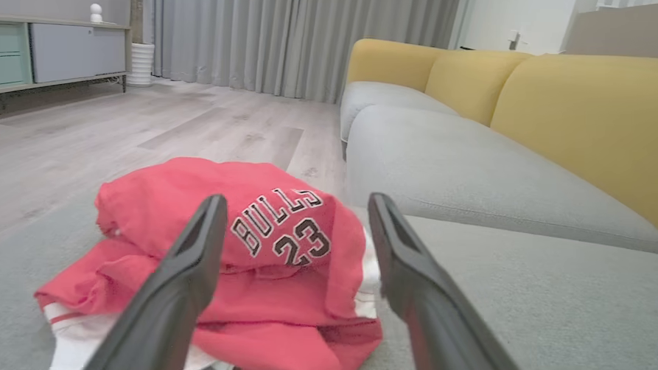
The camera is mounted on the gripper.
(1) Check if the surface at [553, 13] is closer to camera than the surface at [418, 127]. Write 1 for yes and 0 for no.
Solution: 0
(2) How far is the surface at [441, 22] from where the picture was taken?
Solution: Depth: 3.47 m.
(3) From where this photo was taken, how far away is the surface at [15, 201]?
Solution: Depth: 1.00 m.
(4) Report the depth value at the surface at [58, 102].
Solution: Roughly 2.09 m.
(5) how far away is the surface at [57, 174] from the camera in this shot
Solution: Around 1.22 m.
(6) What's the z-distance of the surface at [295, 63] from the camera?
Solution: It's about 3.58 m away.
